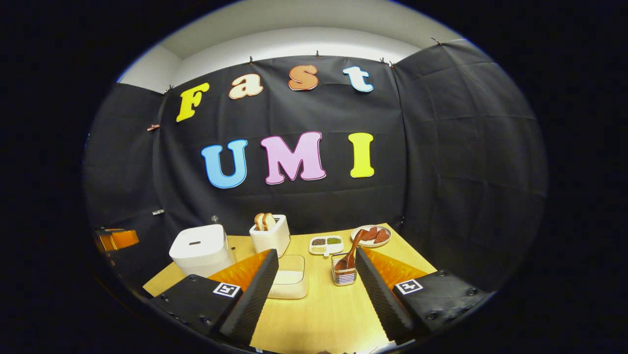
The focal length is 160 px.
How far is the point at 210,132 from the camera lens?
0.80 m

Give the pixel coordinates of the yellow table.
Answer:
[324,315]

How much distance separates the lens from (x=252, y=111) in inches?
33.15

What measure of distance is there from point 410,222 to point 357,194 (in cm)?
48.1

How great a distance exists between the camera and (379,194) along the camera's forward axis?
3.231 ft

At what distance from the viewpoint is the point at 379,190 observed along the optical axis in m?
0.98

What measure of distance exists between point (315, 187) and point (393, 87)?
44.30 inches

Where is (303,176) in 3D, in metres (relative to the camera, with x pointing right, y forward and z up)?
(-0.067, 0.919, 0.025)

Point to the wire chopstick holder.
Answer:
[343, 274]

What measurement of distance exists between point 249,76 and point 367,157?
3.400 feet

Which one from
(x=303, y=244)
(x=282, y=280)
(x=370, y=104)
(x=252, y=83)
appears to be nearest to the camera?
(x=282, y=280)

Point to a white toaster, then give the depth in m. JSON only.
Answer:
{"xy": [269, 233], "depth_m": 0.582}

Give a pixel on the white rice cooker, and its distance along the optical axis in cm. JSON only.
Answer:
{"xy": [201, 248], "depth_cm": 38.8}

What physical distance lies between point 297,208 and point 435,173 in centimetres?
90.4

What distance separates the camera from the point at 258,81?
32.36 inches

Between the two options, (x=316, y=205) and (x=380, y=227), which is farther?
(x=316, y=205)

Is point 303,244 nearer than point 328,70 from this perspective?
Yes

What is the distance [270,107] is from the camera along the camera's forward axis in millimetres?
855

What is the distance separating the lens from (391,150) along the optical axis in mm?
976

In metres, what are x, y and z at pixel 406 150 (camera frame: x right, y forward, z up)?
(0.670, 0.996, 0.252)

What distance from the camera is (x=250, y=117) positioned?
0.84 metres
